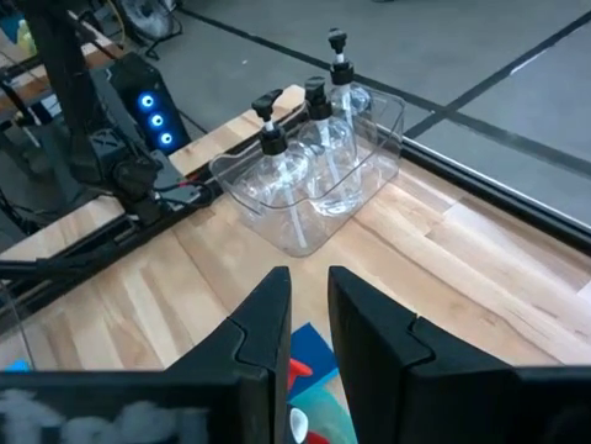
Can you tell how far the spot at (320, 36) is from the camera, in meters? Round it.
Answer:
Around 3.06 meters
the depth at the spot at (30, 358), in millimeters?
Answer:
Around 509 millimeters
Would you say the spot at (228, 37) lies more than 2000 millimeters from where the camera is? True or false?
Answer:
True
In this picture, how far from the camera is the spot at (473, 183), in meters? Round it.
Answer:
Around 0.54 meters
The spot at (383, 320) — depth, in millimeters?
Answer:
Around 75 millimeters
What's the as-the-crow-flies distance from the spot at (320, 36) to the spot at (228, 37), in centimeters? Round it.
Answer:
Around 89 centimeters
